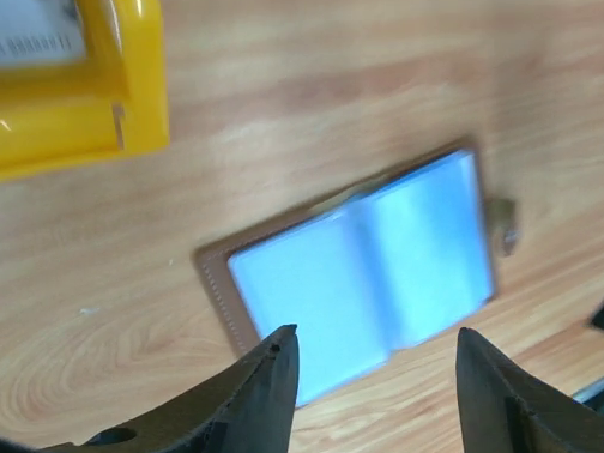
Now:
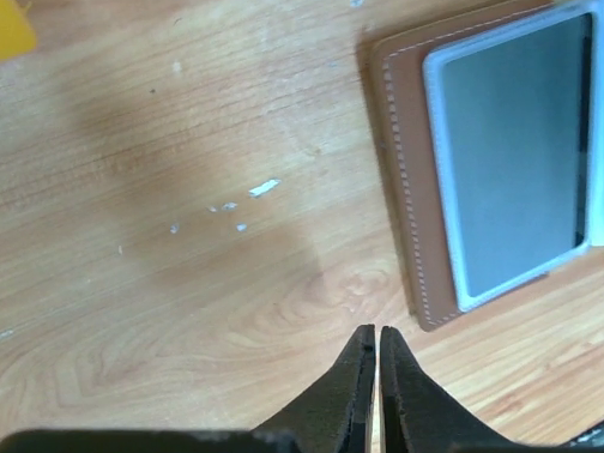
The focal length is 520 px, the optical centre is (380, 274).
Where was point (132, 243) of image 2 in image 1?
[179, 258]
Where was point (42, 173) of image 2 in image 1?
[137, 211]
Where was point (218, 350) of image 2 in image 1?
[221, 337]
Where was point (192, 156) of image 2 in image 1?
[221, 207]
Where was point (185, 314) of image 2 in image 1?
[204, 308]
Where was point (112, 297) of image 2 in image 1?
[161, 292]
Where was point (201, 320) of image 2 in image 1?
[213, 314]
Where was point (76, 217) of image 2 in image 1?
[150, 239]
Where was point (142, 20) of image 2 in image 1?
[205, 133]
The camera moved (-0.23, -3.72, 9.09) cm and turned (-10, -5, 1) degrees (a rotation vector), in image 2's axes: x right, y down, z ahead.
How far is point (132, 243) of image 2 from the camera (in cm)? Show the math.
Same point in image 1: (179, 258)
Lens distortion: small
Without the rotation = (179, 258) rotated by (10, 5, -1) degrees = (225, 171)
Disparity in x = 225 - 132 = 93 px
Pixels from centre = 225 - 380 = -155 px
Depth = (focal length · move right - pixels from centre · move ahead) / disparity = (520 · (-0.23) - (-155) · 9.09) / 93 = (-119.6 - (-1408.95)) / 93 = 1289.35 / 93 = 13.9 cm
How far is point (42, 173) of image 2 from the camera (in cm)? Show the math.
Same point in image 1: (137, 211)
Lens distortion: small
Without the rotation = (137, 211) rotated by (10, 5, -1) degrees = (181, 124)
Disparity in x = 181 - 42 = 139 px
Pixels from centre = 181 - 380 = -199 px
Depth = (focal length · move right - pixels from centre · move ahead) / disparity = (520 · (-0.23) - (-199) · 9.09) / 139 = (-119.6 - (-1808.91)) / 139 = 1689.31 / 139 = 12.2 cm
